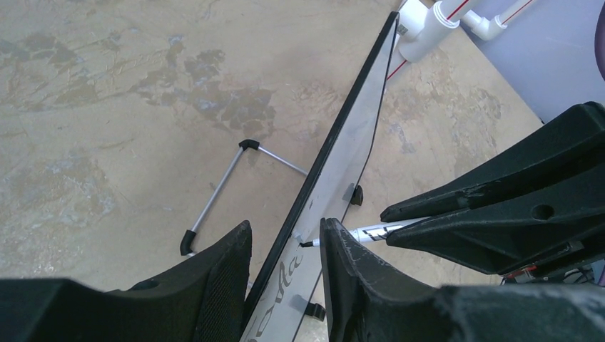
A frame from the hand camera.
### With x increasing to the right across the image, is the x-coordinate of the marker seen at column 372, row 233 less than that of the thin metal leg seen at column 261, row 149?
no

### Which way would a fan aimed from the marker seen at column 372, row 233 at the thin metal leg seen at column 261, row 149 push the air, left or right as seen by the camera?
left

